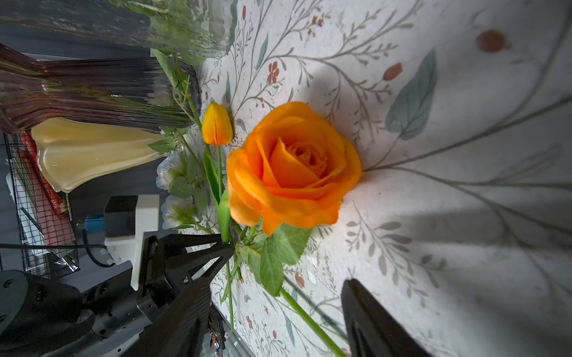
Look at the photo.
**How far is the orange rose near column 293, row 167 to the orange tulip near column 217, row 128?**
15.2 cm

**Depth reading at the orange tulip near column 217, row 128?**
It's roughly 22.2 cm from the lens.

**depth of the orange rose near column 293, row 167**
Roughly 9.7 cm from the viewpoint.

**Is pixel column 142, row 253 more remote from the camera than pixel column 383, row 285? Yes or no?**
Yes.

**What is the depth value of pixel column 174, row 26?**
18.0 cm from the camera.

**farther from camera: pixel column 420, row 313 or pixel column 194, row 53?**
Probably pixel column 194, row 53.

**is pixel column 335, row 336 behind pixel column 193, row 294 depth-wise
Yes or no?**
Yes.

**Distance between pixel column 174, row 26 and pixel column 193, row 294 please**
Looks like 20.4 cm.

